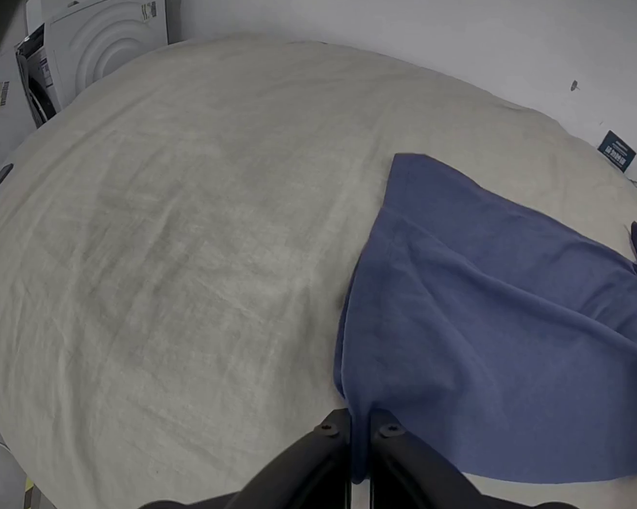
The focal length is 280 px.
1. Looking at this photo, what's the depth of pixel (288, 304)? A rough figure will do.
19 centimeters.
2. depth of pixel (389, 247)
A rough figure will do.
21 centimeters.
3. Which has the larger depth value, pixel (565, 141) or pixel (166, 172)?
Pixel (565, 141).
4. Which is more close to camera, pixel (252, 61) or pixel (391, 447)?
Pixel (391, 447).
